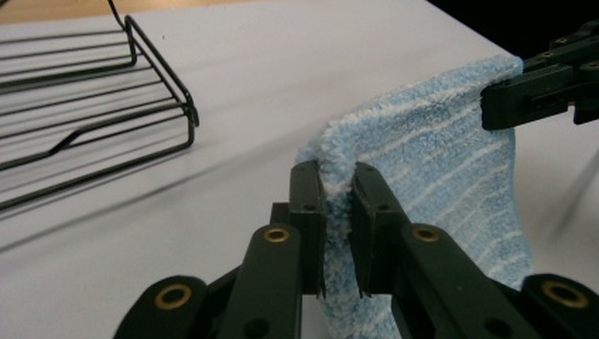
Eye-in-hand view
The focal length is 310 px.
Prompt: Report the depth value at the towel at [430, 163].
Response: roughly 0.131 metres

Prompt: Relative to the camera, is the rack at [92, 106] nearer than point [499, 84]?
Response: no

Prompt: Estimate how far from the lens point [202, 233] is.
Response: roughly 0.184 metres

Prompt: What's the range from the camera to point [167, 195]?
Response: roughly 0.195 metres

